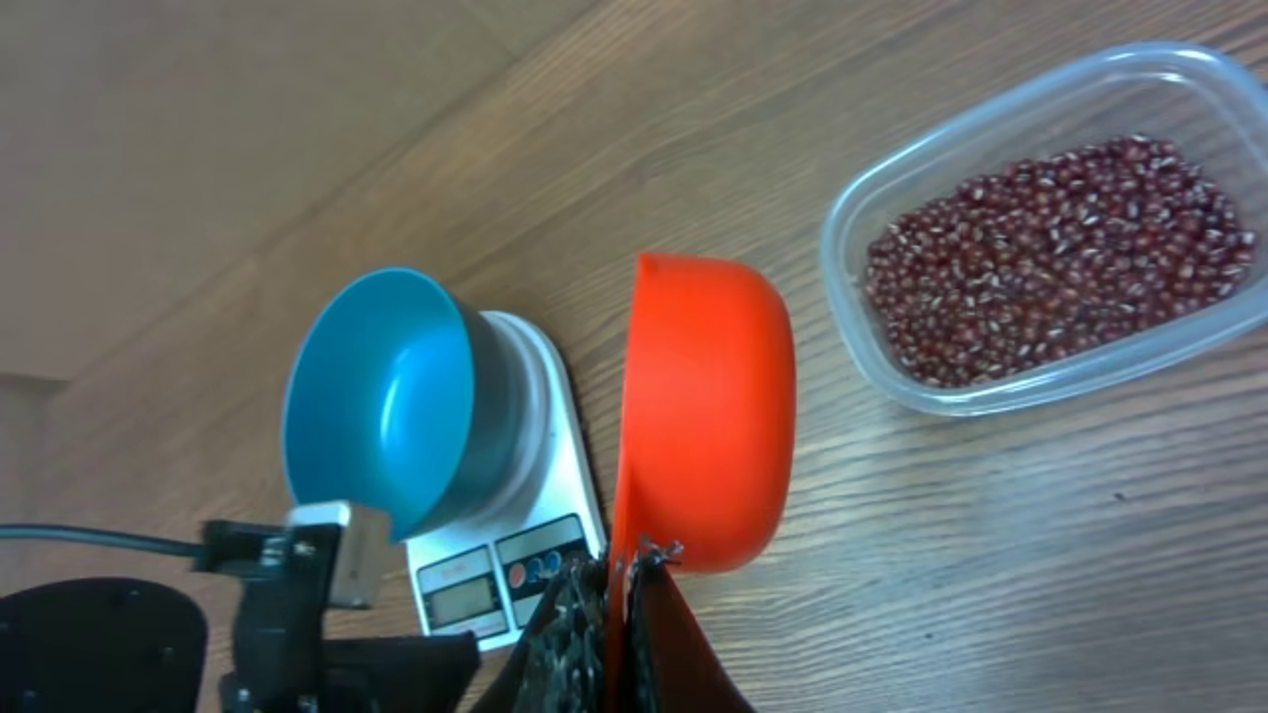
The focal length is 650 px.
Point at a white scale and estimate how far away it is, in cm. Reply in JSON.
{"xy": [486, 561], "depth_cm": 41.0}
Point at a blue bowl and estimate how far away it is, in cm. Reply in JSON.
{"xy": [407, 389], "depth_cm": 44.6}
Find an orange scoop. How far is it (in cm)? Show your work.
Position in the image: (710, 363)
Edges: (618, 479), (786, 494)
Apparent span = √((786 − 618)² + (494 − 479)²) = 169 px
Actual span ≈ 2.6 cm
Distance from the camera = focal length × actual span ÷ apparent span = 650 × 2.6 ÷ 169 = 10.0 cm
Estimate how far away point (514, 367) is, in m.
0.390
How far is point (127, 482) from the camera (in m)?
0.718
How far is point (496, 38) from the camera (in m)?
0.511
